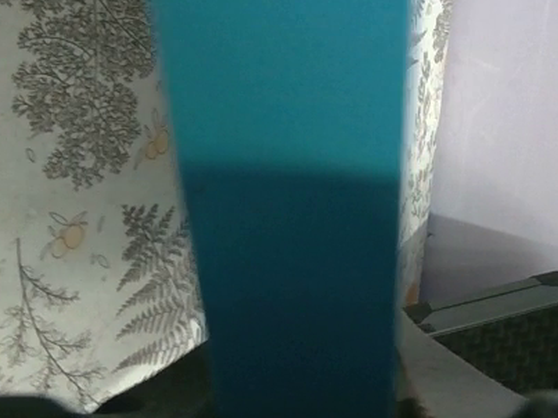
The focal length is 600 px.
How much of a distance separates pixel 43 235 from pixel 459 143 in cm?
46.5

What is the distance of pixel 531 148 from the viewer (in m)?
0.561

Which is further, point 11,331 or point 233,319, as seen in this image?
point 11,331

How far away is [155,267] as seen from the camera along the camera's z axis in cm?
29.9

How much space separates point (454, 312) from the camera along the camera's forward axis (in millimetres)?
506

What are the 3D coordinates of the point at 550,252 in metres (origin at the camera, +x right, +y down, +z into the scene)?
(0.276, 0.044, 0.587)

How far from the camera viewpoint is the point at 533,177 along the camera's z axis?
57.0 centimetres

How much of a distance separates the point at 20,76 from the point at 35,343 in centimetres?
10.7

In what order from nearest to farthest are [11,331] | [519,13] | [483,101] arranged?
1. [11,331]
2. [519,13]
3. [483,101]

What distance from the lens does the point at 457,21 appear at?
1.836 feet

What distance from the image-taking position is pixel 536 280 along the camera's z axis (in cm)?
53.7

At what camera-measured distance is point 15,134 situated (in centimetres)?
22.0

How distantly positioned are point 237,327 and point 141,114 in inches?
8.24

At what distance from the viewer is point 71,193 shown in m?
0.246

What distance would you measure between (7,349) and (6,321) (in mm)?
12

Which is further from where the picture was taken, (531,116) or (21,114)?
(531,116)

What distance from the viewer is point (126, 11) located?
0.807 feet

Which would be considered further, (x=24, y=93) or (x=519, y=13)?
(x=519, y=13)

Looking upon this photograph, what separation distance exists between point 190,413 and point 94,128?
18.7 cm

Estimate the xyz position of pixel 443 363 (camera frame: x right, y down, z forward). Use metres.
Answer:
(0.025, 0.023, 0.089)

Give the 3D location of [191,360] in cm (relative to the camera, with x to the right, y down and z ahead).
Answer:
(-1.3, 2.4, 9.4)

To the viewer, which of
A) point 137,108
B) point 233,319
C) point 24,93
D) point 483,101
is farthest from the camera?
point 483,101

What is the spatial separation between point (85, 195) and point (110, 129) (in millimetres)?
29
